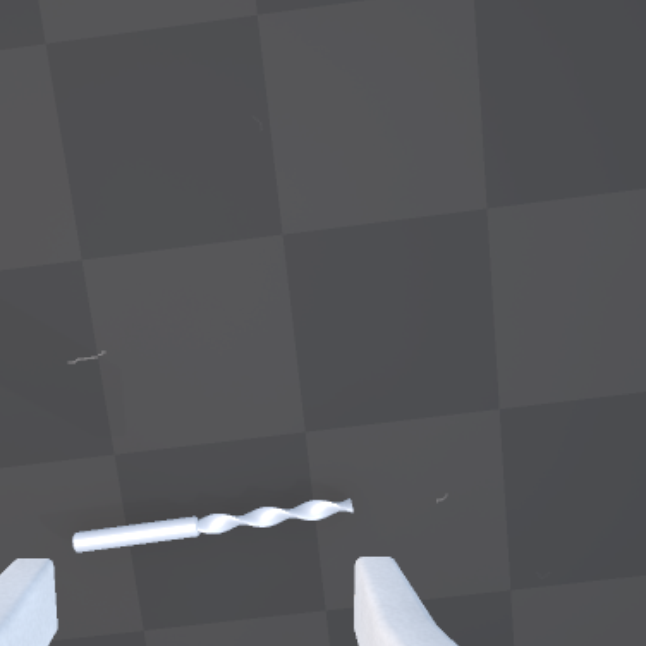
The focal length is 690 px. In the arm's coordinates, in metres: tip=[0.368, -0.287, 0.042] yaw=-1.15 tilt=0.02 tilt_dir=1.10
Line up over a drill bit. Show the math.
Drill bit: at (201, 524)
Going straight down, the gripper lands at: (216, 539)
Offset right in the picture ≈ -0.002 m
Offset up in the picture ≈ 0.004 m
Picture right, in the arm's axes = (cos(yaw), sin(yaw)) = (cos(-1.15), sin(-1.15)) = (0.408, -0.913)
Picture up, in the arm's axes = (-sin(yaw), cos(yaw)) = (0.913, 0.408)
Move = offset right · picture right + offset up · picture up = -0.002 · (0.408, -0.913) + 0.004 · (0.913, 0.408) = (0.003, 0.003) m
New position = tip + move = (0.368, -0.287) + (0.003, 0.003) = (0.371, -0.284) m
Distance to move = √(0.003² + 0.003²) = 0.004 m
Already lined up (within 0.02 m)? 0.004 < 0.02, so yes
